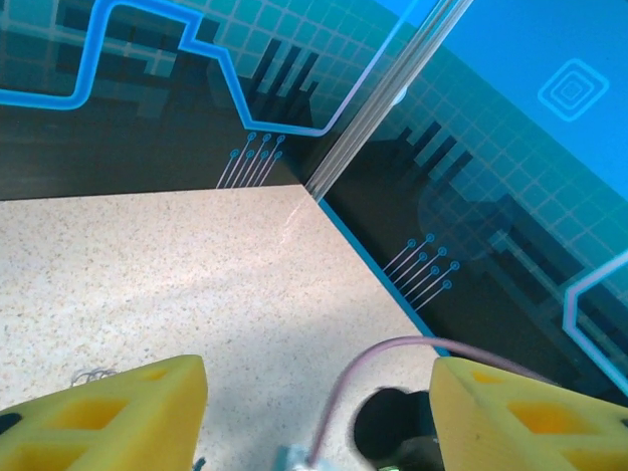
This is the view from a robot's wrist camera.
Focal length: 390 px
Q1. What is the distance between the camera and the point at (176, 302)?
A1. 52.3 centimetres

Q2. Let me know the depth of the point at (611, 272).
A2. 61.3 centimetres

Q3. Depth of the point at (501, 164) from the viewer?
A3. 69.1 centimetres

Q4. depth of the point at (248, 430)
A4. 45.9 centimetres

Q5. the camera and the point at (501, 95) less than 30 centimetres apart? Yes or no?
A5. No

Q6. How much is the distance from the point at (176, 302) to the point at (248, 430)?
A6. 18.7 centimetres

